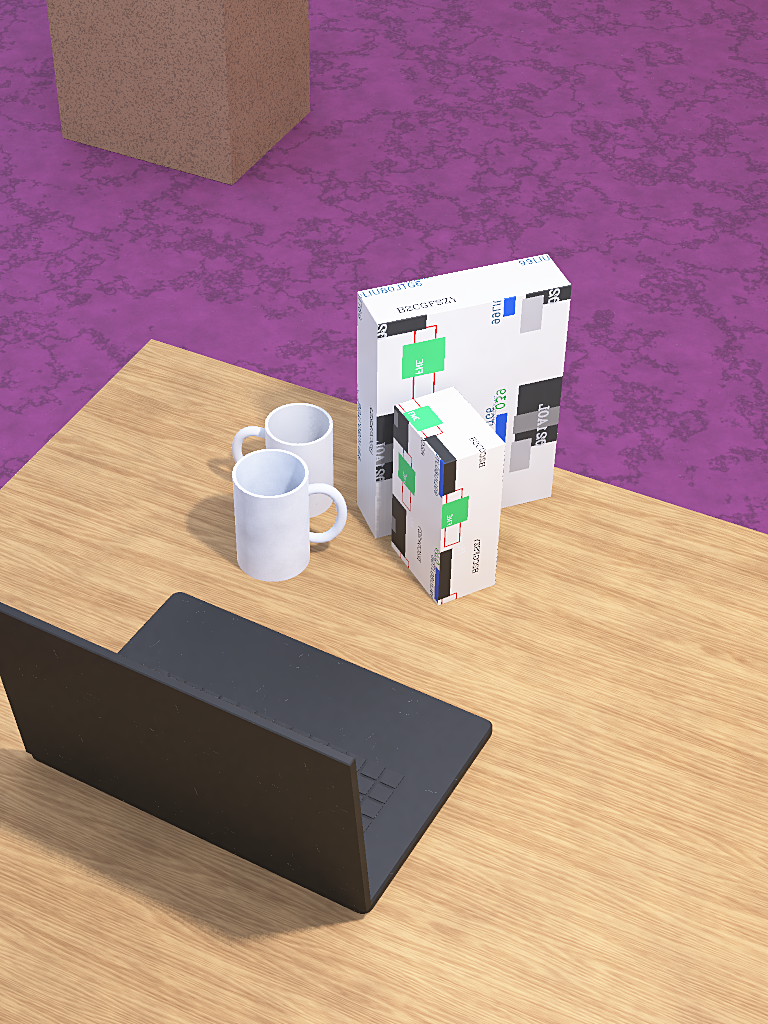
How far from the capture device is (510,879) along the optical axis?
1506 mm

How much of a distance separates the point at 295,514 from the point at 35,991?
518mm

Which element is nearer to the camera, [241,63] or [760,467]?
[760,467]

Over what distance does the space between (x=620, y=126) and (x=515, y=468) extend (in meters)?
2.566

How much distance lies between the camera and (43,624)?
141.3 centimetres

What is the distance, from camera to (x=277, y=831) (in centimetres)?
144.7

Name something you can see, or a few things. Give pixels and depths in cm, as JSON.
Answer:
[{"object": "mug", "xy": [280, 518], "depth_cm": 171.6}, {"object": "laptop", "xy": [240, 753], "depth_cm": 138.5}]

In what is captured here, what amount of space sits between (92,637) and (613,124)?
2.823 metres

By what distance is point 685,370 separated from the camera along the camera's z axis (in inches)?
138.05

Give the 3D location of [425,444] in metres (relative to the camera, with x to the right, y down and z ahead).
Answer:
(0.038, -0.062, 1.652)

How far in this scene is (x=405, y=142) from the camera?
4.140m

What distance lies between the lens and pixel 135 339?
11.681 feet

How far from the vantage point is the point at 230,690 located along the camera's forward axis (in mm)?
1645

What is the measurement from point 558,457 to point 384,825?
6.033 feet

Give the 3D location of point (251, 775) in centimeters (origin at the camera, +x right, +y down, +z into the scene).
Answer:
(-10.3, 20.4, 140.1)

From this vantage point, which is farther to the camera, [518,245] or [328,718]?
[518,245]

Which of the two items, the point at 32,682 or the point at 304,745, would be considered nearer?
the point at 304,745

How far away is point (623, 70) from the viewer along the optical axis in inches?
173.60
